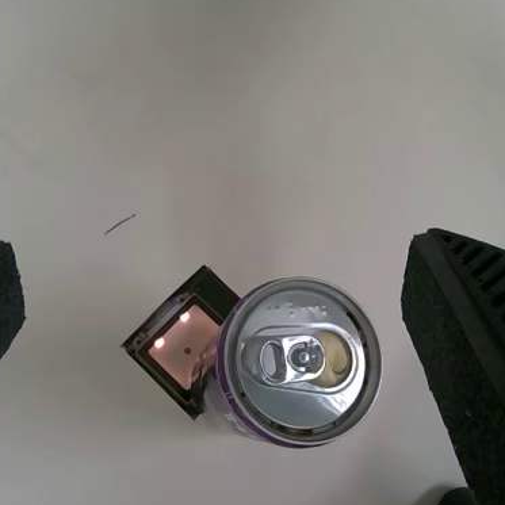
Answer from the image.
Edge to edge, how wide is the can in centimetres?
6

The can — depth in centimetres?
17

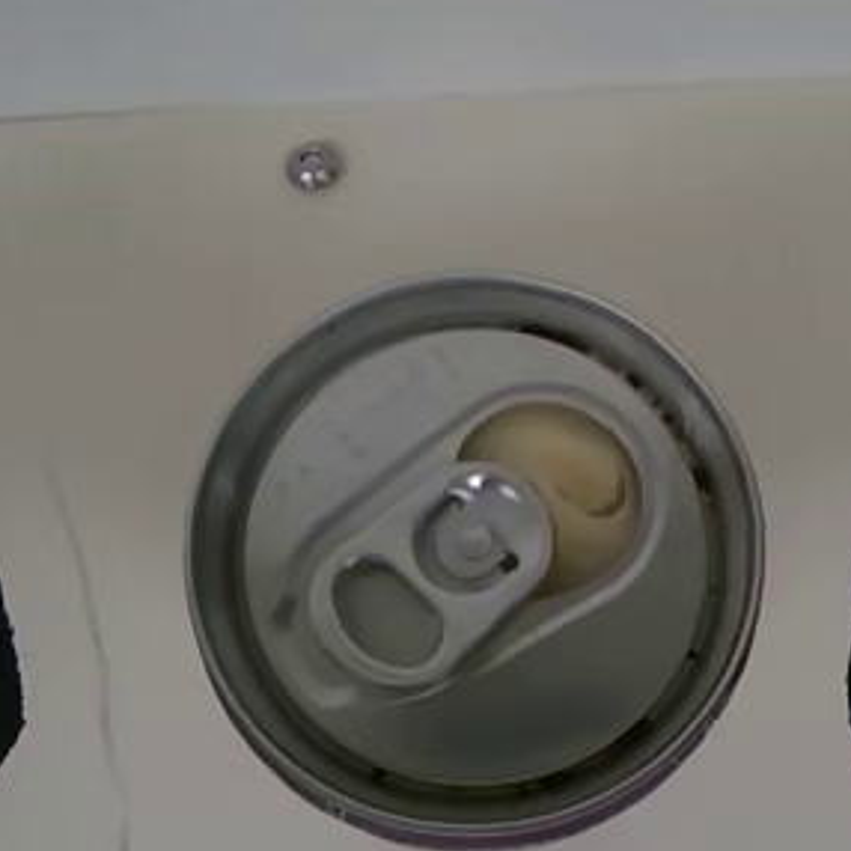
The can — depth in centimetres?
11

